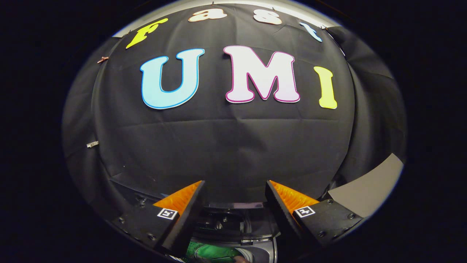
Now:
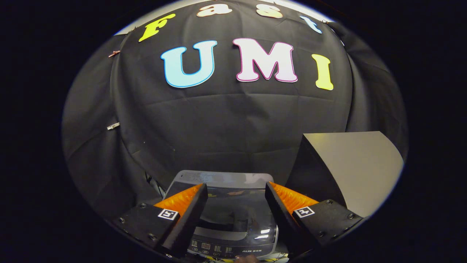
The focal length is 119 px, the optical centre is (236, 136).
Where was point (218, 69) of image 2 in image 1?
[203, 86]
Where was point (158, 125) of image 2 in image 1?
[135, 152]
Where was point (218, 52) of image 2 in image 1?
[205, 63]
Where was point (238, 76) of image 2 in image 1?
[228, 95]
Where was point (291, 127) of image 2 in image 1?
[292, 157]
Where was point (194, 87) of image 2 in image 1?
[173, 108]
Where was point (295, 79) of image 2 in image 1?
[297, 99]
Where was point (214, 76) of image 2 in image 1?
[198, 95]
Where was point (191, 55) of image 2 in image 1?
[172, 67]
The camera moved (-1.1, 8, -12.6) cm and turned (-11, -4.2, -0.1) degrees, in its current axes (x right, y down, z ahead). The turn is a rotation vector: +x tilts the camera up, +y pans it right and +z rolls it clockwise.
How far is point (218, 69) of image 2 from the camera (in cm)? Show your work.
Same point in image 1: (203, 86)
Lens distortion: too large to triangulate
Depth by eye ≈ 50.8 cm
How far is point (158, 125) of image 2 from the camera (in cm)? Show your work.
Same point in image 1: (135, 152)
Lens distortion: too large to triangulate
Depth by eye ≈ 63.0 cm
